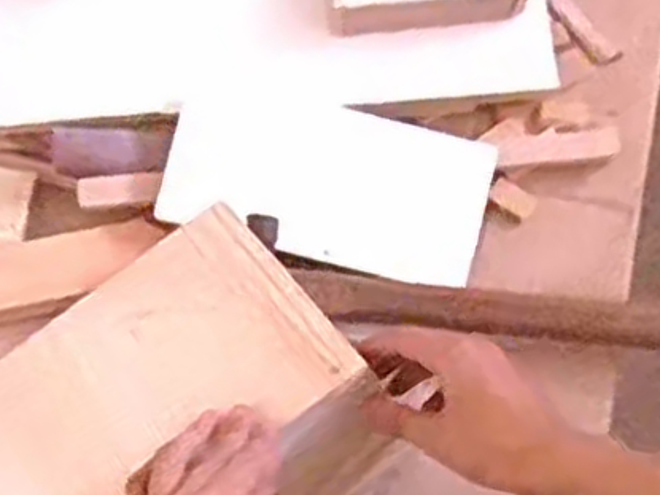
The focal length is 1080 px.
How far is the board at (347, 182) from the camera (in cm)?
77.9
